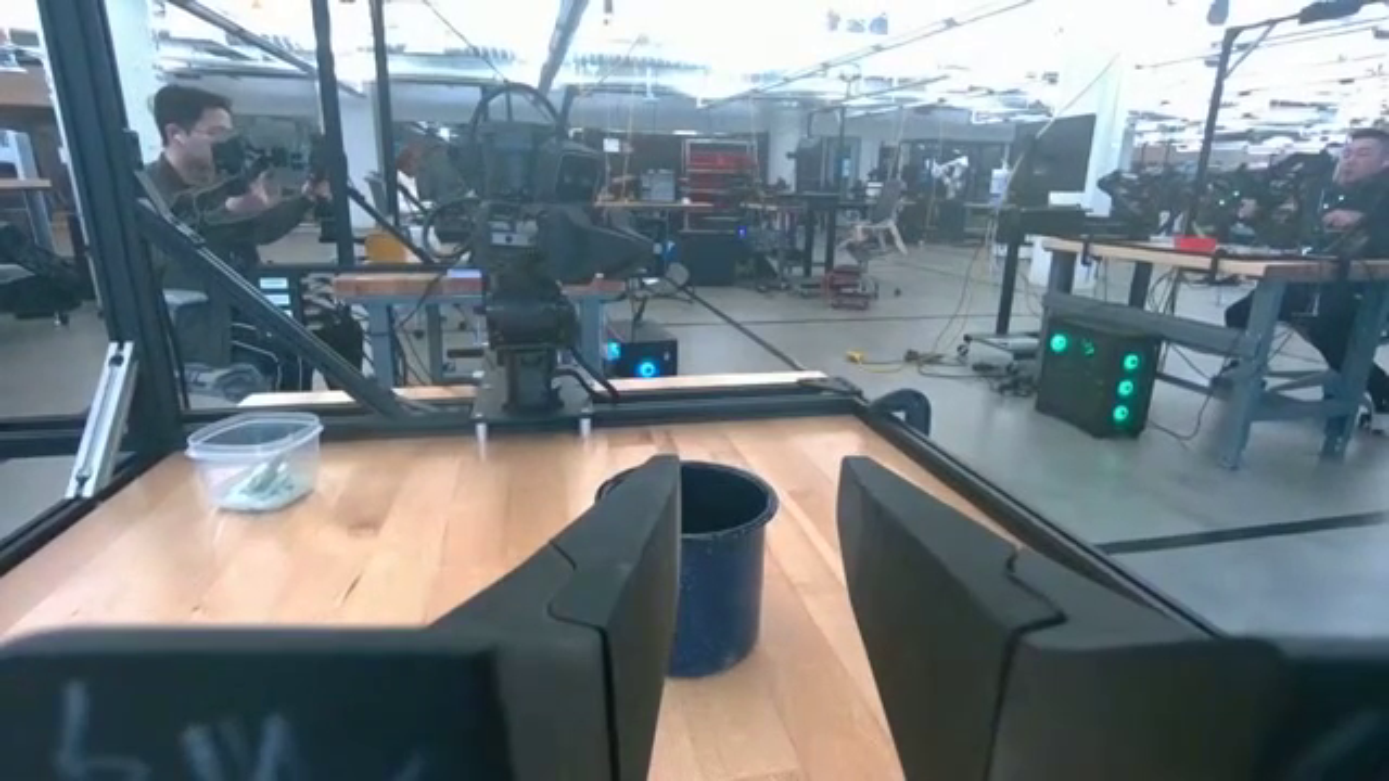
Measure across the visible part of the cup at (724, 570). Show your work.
True span ≈ 11.8 cm
Opposite edges: (719, 670), (731, 467)
Apparent span = √((731 − 719)² + (670 − 467)²) = 203 px
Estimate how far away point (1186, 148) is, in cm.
394.0
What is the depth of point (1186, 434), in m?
3.480
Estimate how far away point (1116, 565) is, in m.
0.471
